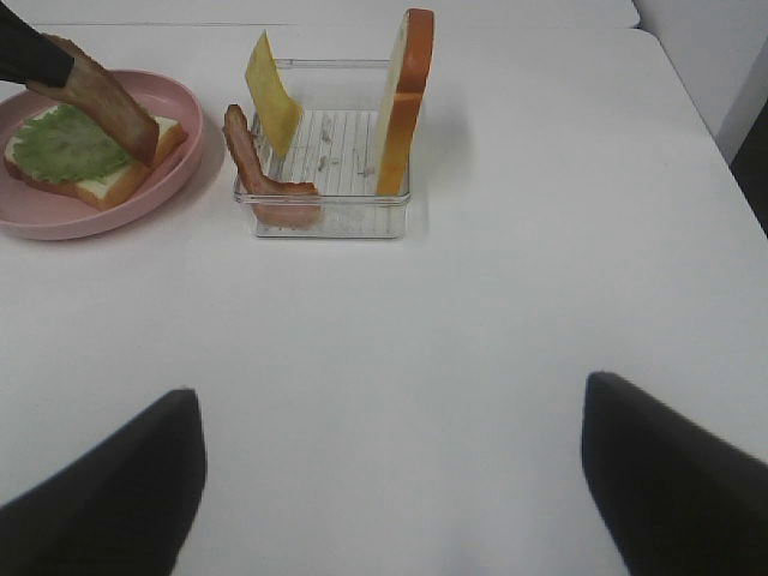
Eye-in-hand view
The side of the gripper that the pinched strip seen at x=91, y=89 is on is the left.
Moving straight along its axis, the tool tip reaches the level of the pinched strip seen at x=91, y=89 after 365 millimetres.
